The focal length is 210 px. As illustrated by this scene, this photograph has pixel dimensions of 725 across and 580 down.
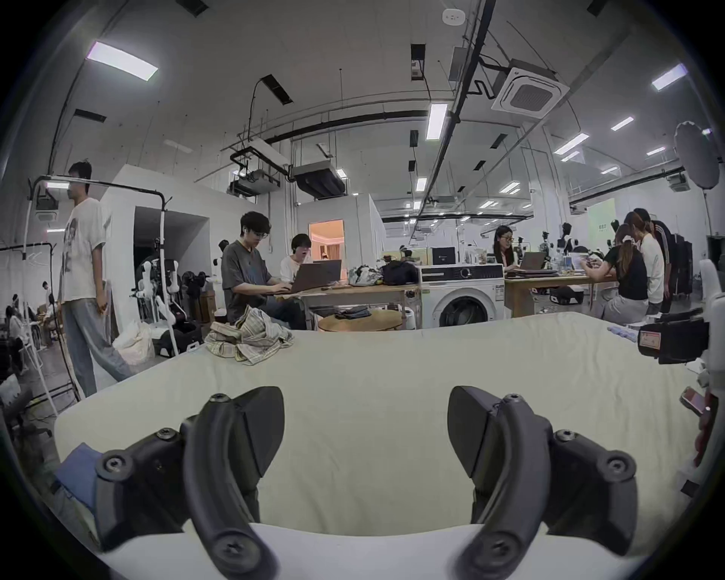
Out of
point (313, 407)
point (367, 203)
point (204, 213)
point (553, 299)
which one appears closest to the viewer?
point (313, 407)

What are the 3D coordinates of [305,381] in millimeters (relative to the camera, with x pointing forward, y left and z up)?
(534, 155, -244)

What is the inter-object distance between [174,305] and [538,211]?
8408 millimetres

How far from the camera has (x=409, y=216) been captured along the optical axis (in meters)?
7.791

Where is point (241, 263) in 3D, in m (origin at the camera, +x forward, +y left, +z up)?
(1.527, 0.958, 0.215)

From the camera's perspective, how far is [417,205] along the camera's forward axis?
7.783 m

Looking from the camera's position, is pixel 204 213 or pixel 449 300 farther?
pixel 204 213

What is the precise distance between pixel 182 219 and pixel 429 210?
791.8cm

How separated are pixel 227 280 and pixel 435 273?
150.9cm

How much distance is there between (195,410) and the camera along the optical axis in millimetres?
348

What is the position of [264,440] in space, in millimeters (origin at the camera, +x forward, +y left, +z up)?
(97, 57, -87)

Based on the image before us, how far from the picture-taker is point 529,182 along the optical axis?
4.740 m

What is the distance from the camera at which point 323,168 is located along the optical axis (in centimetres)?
455.7

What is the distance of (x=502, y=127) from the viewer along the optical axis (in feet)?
14.706

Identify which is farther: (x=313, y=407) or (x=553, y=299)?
(x=553, y=299)

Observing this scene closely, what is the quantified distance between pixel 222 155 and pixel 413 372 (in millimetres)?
6763

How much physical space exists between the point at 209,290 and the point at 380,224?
5.850m

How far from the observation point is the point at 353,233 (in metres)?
6.194

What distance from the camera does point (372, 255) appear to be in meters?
6.283

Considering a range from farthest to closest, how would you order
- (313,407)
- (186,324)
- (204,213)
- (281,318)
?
(204,213), (186,324), (281,318), (313,407)

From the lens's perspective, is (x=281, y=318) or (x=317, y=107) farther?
(x=317, y=107)

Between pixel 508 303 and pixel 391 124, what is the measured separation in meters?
6.232

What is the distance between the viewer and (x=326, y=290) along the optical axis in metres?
1.449
